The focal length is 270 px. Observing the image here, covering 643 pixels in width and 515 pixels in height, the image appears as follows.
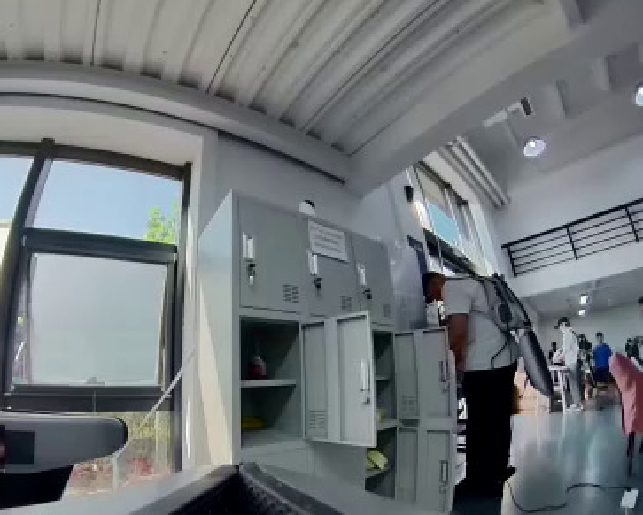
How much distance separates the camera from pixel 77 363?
86.7 centimetres

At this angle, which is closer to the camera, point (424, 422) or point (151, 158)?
point (424, 422)

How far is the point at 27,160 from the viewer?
101.6 cm

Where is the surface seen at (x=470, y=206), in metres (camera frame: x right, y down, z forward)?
(3.234, -1.199, 5.976)

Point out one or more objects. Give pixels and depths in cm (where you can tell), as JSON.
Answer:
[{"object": "open door", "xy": [353, 379], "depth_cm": 79.3}, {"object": "window", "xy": [91, 321]}, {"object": "lockers", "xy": [293, 356], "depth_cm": 95.2}]

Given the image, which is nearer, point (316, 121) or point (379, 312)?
point (379, 312)

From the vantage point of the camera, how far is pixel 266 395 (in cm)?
101.4

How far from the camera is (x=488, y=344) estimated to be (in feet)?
4.885

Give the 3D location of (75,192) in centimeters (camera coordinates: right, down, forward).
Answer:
(-138.6, -49.2, 119.0)

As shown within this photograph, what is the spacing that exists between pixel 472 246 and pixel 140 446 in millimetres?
5941

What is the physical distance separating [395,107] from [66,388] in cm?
264.9

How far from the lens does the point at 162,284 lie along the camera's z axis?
1336 millimetres

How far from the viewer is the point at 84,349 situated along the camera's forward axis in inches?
36.16

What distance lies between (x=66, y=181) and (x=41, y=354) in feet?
3.459

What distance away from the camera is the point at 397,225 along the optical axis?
2.709m

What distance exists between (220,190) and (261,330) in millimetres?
842

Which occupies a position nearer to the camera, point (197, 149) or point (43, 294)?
point (43, 294)

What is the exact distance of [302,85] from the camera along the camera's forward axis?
1.697 metres
